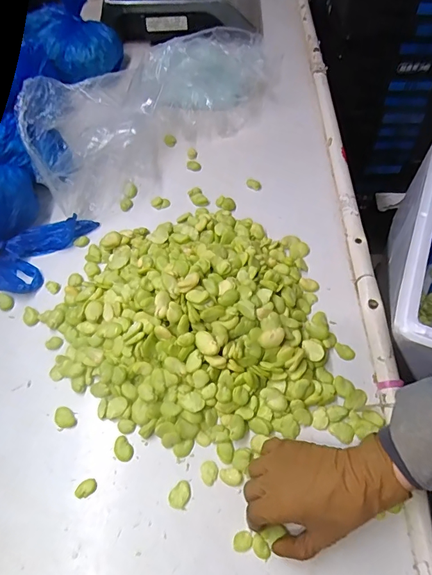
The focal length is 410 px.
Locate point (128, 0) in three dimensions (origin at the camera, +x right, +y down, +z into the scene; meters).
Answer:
(-0.167, -0.550, 0.782)

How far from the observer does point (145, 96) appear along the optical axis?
66.4 centimetres

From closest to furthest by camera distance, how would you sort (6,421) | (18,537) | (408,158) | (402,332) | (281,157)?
(18,537) → (6,421) → (402,332) → (281,157) → (408,158)

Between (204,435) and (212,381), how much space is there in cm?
6.0

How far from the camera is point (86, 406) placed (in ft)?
1.57

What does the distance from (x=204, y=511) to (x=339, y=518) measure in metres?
0.14

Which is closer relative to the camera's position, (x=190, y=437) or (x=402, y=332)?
(x=190, y=437)

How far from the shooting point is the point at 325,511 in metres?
0.35

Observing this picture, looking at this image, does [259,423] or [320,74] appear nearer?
[259,423]

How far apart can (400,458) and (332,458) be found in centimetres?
5.8

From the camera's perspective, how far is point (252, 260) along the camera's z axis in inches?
21.18

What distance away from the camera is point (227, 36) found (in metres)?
0.70

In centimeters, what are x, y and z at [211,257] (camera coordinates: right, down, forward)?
(-0.6, -3.8, 51.4)

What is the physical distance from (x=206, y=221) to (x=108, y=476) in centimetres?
35.9

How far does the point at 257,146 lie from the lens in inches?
29.16

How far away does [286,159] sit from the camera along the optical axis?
72.5 cm

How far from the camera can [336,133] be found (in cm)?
69.1

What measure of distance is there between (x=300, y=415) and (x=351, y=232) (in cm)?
27.7

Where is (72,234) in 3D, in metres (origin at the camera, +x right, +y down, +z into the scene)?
(-0.209, -0.077, 0.595)

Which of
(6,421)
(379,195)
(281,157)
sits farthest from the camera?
(379,195)

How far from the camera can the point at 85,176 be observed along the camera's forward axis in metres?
0.62

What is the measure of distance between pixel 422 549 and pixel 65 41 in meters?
0.91

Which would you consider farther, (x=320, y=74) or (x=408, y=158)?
(x=408, y=158)
